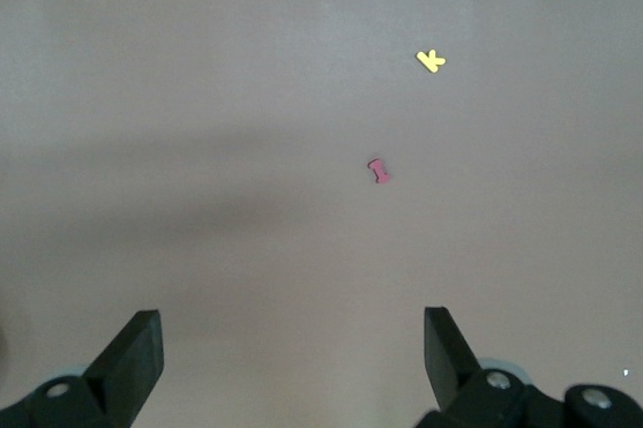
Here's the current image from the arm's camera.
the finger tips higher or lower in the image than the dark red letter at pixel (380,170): lower
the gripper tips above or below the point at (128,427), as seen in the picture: above
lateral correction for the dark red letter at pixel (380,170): right
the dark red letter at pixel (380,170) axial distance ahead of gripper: 43.7 centimetres
